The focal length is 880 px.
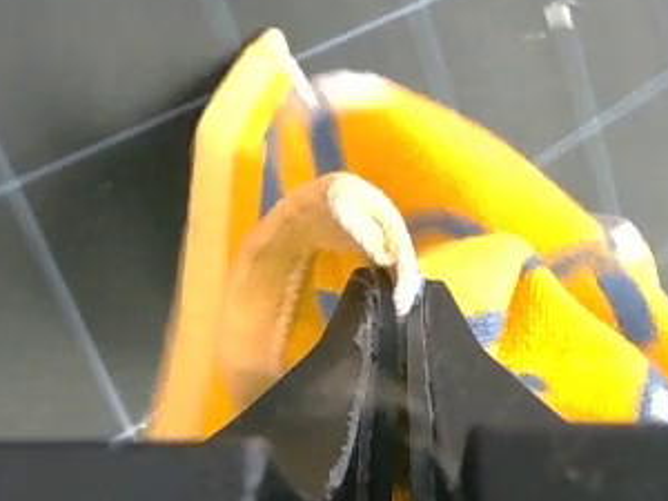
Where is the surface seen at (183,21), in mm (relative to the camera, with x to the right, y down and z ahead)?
(-61, -94, 357)

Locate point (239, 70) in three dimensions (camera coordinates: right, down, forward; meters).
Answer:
(-0.039, -0.075, 0.362)

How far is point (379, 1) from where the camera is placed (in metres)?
0.413

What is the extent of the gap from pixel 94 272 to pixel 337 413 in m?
0.277

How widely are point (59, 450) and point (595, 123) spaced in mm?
513

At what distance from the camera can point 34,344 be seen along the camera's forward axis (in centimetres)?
33.8

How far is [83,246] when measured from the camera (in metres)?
0.344

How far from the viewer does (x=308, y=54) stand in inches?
15.46

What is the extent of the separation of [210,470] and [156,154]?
0.333 metres

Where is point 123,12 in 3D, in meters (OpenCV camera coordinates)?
(-0.081, -0.093, 0.343)

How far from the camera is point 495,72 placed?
0.460 metres

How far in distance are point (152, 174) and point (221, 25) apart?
6.9 cm

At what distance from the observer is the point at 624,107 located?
0.527 metres

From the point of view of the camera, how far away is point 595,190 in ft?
1.700

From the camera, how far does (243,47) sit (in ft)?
1.226

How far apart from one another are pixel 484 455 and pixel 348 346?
0.072m

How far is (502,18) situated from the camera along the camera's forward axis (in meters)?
0.460
